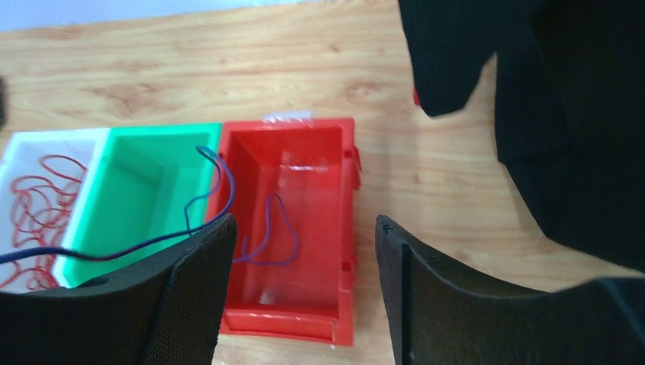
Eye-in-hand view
(1) From this vantage point, how far off is the red bin at pixel (269, 227)? Reply in plain English.
Solution: Approximately 333 mm.
(2) Which way, and how far, should the hand shift sideways to be centered on the red bin at pixel (269, 227)? Reply in plain English.
Solution: It's 45 mm left.
